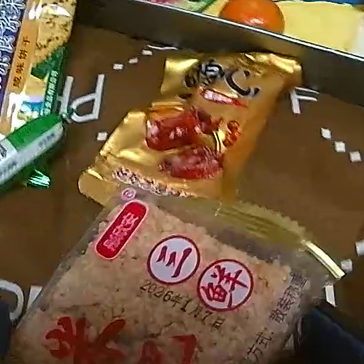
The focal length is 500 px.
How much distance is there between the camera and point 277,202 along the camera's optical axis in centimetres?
18.7

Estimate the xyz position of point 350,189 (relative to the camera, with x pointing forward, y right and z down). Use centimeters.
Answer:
(19.2, 6.7, 0.3)

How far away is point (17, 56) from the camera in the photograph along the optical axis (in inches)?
8.34

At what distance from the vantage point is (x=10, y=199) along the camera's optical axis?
19.2 cm

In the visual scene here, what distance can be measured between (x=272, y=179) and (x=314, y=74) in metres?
0.066

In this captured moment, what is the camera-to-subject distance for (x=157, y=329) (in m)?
0.122

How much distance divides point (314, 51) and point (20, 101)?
0.438ft

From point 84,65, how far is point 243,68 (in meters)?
0.079

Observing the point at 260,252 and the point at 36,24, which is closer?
the point at 260,252

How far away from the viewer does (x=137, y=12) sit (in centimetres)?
23.7

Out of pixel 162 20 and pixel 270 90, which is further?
pixel 162 20

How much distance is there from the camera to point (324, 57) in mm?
218

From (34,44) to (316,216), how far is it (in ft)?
0.468

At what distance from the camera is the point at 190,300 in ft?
0.412

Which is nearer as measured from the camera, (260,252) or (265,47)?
(260,252)

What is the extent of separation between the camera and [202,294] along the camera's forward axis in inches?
4.97

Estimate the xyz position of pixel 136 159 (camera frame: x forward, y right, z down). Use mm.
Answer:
(201, -18, -9)
